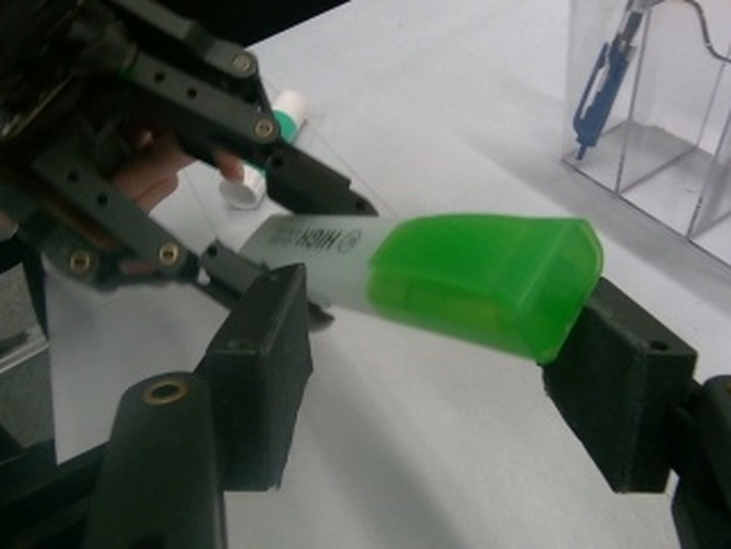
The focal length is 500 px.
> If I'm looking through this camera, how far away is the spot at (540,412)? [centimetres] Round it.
19 cm
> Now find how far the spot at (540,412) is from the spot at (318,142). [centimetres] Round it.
24 cm
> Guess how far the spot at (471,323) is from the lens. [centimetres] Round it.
9 cm
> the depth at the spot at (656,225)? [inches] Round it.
9 in
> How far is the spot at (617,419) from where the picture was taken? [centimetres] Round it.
7 cm
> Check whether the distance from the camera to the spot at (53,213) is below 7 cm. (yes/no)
No
